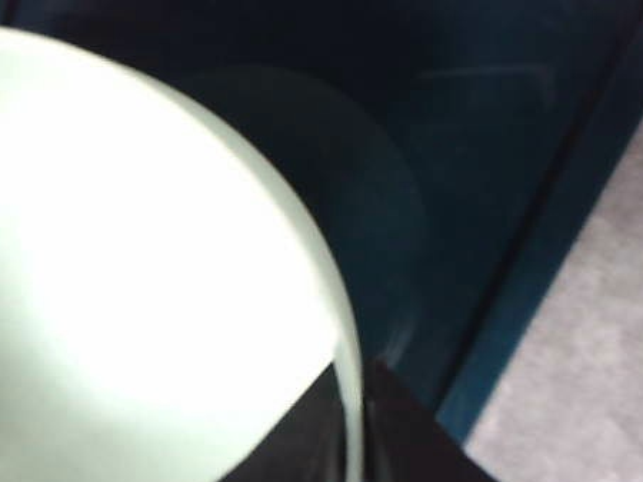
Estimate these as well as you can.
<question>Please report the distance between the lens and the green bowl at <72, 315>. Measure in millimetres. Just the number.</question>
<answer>163</answer>
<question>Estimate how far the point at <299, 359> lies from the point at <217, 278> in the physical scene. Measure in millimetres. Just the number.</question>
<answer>28</answer>
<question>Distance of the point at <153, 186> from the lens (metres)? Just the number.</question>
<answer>0.144</answer>
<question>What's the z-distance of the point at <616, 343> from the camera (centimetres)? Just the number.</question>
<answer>15.2</answer>
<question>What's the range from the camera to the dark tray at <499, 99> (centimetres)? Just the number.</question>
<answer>14.4</answer>
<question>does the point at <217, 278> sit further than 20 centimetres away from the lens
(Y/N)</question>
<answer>N</answer>
